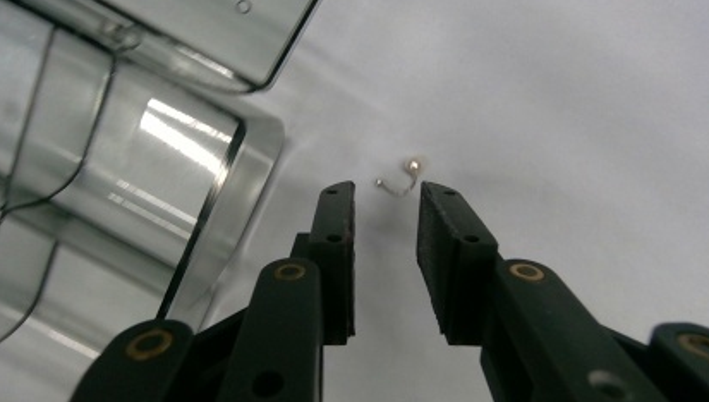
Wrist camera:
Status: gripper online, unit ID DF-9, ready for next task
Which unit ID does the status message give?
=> DF-9
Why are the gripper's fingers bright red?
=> They aren't red; they're black.
Which lies at the greater depth: pixel (603,62) or pixel (66,207)? Answer in a sentence.
=> That would be pixel (66,207).
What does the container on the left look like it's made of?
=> It looks like clear plastic.
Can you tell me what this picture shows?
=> Two dark gripper fingers reach over a white surface toward a tiny curved item with a shiny bead at each end, with a clear container and some dark wire at the left.
Check whether the distance from the camera to the small pearl earring at (412,165) is below 20 cm.
=> yep
